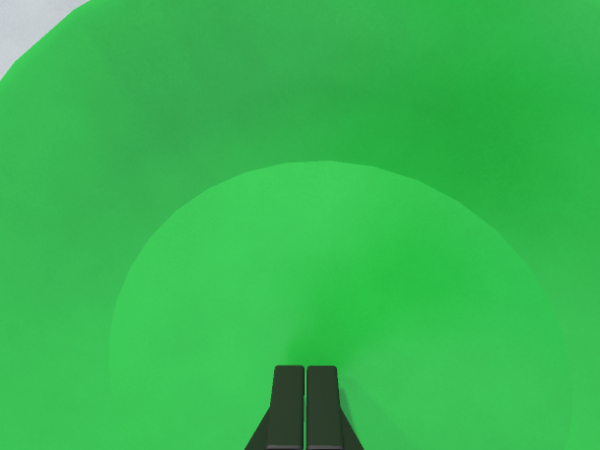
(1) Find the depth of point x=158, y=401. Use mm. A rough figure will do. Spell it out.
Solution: One hundred seventy millimetres
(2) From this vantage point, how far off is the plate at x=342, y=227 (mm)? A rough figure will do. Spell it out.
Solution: One hundred forty-five millimetres
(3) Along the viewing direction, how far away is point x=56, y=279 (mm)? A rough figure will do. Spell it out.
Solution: One hundred sixty-two millimetres
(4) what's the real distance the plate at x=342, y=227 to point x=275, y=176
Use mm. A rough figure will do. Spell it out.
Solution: Twenty-five millimetres
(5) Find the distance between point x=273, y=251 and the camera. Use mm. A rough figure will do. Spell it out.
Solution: One hundred fifty-one millimetres
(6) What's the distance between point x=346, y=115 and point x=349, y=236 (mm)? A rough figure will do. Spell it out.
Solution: Thirty-five millimetres
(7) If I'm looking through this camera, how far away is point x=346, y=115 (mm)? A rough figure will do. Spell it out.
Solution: One hundred thirty-four millimetres
